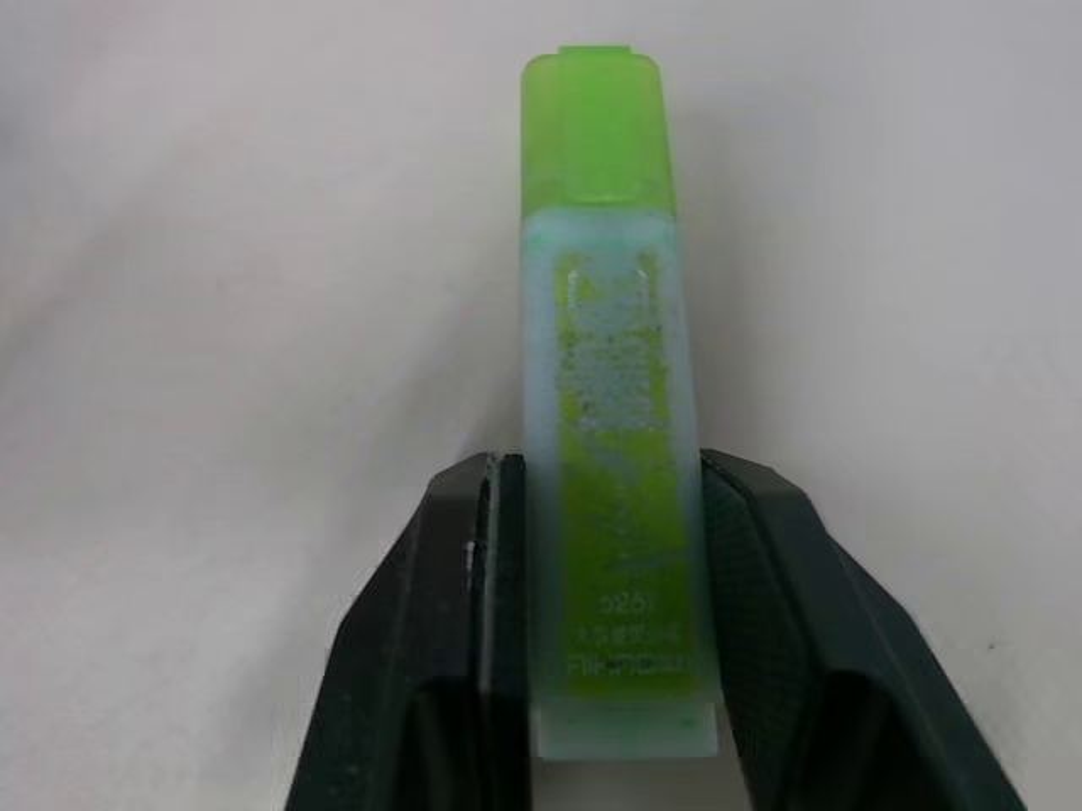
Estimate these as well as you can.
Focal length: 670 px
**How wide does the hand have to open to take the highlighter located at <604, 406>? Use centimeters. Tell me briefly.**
The real width of the highlighter located at <604, 406> is roughly 2.2 centimeters.

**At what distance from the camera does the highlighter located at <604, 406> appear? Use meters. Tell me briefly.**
The highlighter located at <604, 406> sits 0.085 meters from the camera.

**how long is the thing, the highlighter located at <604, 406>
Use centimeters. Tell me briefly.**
Measured end to end, the highlighter located at <604, 406> is approximately 9.9 centimeters.

